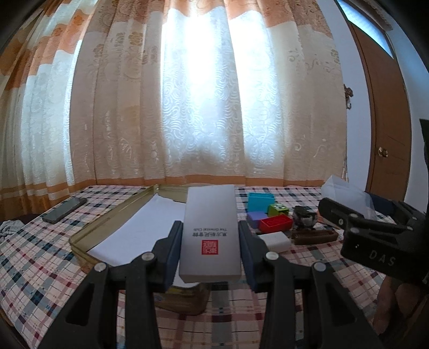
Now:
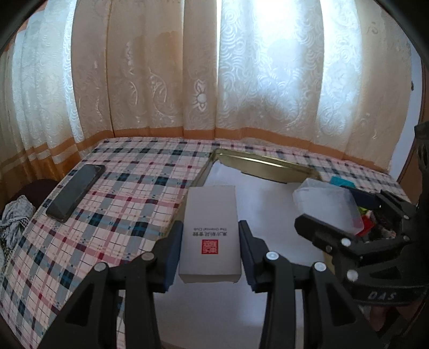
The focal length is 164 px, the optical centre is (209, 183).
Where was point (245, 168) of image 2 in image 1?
[176, 197]
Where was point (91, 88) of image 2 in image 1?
[82, 144]
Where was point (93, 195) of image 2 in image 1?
[76, 212]
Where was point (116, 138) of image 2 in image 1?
[98, 185]
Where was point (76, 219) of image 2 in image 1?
[62, 222]
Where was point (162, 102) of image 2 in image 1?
[129, 158]
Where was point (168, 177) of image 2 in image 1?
hidden
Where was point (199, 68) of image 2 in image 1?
[150, 132]
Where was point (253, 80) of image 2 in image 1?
[190, 137]
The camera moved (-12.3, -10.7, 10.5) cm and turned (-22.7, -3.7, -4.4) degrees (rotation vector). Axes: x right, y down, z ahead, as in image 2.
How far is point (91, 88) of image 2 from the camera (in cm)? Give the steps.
In image 1: (82, 144)
Lens distortion: too large to triangulate
Estimated depth ≈ 31.2 cm
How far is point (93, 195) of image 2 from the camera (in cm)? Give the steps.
In image 1: (76, 212)
Lens distortion: too large to triangulate
Estimated depth ≈ 24.6 cm
